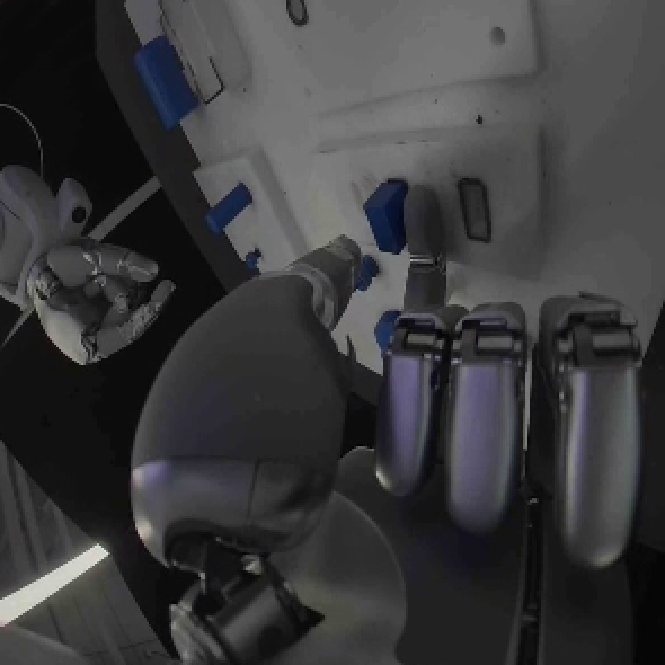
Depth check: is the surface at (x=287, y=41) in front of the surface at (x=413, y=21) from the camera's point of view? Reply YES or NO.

NO

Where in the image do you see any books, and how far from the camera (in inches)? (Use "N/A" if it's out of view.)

N/A

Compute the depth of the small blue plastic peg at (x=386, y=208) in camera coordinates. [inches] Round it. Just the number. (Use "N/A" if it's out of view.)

5

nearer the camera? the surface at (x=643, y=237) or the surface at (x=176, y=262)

surface at (x=643, y=237)

